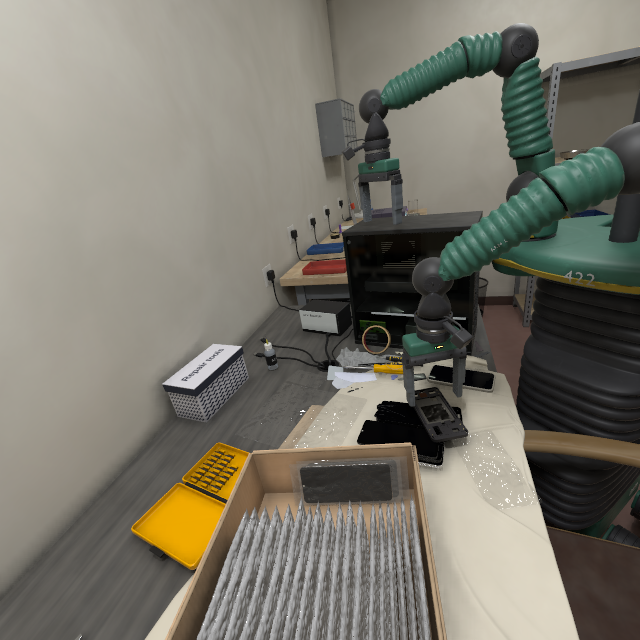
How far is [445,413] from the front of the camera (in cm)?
74.0

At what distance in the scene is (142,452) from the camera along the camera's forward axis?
2.681 feet

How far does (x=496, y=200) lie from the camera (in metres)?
2.56

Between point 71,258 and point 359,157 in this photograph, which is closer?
point 71,258

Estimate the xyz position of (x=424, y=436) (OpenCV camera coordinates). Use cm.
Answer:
(21.2, 23.7, 69.4)

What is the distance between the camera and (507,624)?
43.3 centimetres

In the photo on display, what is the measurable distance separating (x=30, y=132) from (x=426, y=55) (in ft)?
8.33

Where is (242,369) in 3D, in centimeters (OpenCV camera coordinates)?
(-23.0, 14.7, 101.2)

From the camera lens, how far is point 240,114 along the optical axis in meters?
1.28

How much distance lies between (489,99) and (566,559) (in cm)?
261.7

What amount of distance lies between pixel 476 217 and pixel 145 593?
104.0 centimetres

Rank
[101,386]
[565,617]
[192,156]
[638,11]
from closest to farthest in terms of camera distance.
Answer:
[565,617]
[101,386]
[192,156]
[638,11]

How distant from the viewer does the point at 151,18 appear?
87.6 centimetres

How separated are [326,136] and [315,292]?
1162 mm

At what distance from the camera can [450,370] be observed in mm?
910

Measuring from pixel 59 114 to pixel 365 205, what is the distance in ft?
2.30

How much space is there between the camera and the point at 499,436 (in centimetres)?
70.2

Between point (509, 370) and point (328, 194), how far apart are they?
162.2 centimetres

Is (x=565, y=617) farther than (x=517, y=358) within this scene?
No

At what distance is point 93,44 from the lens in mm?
726

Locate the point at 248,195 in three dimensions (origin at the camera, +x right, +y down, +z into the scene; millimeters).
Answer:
(-278, -485, 1330)

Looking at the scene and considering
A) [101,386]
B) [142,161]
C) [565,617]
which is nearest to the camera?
[565,617]

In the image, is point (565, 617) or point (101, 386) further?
point (101, 386)
